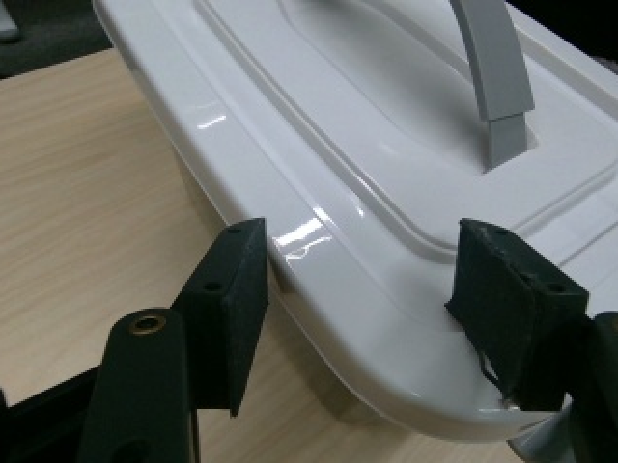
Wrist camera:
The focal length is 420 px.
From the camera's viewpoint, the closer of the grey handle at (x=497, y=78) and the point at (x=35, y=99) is the grey handle at (x=497, y=78).
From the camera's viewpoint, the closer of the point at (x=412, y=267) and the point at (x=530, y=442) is the point at (x=412, y=267).
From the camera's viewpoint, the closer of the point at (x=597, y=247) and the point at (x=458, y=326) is the point at (x=458, y=326).
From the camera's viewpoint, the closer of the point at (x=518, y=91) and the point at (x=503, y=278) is the point at (x=503, y=278).
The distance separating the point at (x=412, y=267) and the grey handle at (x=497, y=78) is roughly 94 millimetres.
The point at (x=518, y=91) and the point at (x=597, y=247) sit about 72 millimetres from each other.
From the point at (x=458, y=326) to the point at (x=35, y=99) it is 347 millimetres.
